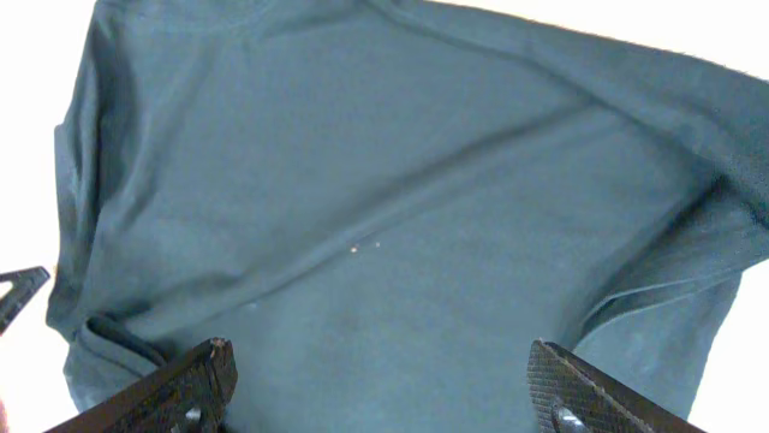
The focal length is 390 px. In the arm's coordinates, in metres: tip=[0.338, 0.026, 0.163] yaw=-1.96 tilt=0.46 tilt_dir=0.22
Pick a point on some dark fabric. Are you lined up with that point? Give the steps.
Dark fabric: pixel (391, 187)
Spot straight below the gripper: (454, 254)
Gap right in the image: about -0.045 m
Gap up in the image: about 0.045 m
Image right, in the arm's axes = (cos(yaw), sin(yaw)) = (cos(-1.96), sin(-1.96)) = (-0.379, -0.925)
Image up, in the arm's axes = (-sin(yaw), cos(yaw)) = (0.925, -0.379)
Move = gap right * image right + gap up * image up = -0.045 * (-0.379, -0.925) + 0.045 * (0.925, -0.379) = (0.059, 0.025) m
Target = tip + move = (0.338, 0.026) + (0.059, 0.025) = (0.397, 0.051) m
Distance to move = sqrt(0.059^2 + 0.025^2) = 0.064 m
Lined up (within 0.02 m)? 0.064 >= 0.02, so no
